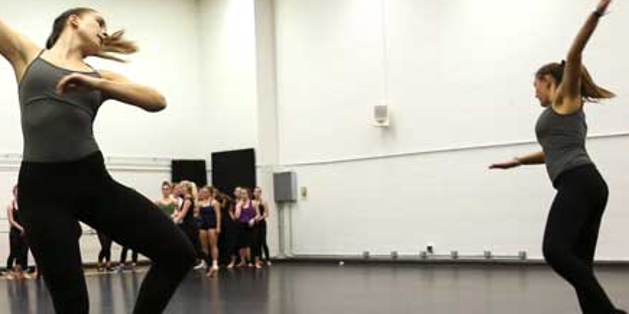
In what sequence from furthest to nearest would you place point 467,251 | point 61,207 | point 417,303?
point 467,251
point 417,303
point 61,207

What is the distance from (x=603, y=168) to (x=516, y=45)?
2.39m

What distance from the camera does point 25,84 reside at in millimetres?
2917

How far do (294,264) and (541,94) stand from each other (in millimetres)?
12583

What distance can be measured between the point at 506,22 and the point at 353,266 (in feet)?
15.6

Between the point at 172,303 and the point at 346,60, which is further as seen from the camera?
the point at 346,60

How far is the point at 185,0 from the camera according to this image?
19.0 metres

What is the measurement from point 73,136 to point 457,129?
41.6 feet

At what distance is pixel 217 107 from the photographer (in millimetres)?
18646

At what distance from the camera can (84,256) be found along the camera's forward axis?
16.8 meters

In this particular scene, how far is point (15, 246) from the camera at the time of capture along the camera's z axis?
1423 centimetres

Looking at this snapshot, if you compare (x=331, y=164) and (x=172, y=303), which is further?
(x=331, y=164)

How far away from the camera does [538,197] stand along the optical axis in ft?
46.3

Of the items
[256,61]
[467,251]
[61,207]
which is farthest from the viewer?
[256,61]

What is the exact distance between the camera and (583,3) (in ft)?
44.9

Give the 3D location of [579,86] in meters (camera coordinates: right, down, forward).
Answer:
(1.23, -0.33, 4.34)

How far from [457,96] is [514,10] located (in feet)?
5.36

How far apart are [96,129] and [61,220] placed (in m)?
14.5

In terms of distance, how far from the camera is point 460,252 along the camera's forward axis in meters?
15.0

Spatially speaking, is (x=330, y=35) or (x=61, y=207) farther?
(x=330, y=35)

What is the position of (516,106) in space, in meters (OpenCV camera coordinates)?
(3.16, -0.79, 14.42)

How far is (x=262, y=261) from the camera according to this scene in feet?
54.7

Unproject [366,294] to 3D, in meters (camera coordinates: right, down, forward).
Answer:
(0.54, 1.43, 9.30)
